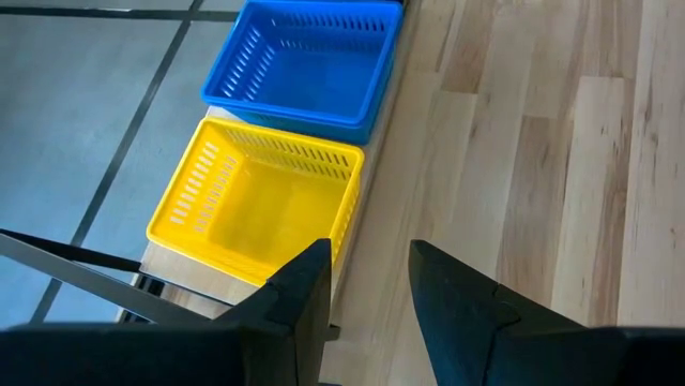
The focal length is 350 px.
Determine whether the yellow basket at (262, 192) is within 10 cm of the end-effector fingertips.
=> no
Check the distance from my fingertips to the blue basket at (303, 68).
=> about 30.8 cm
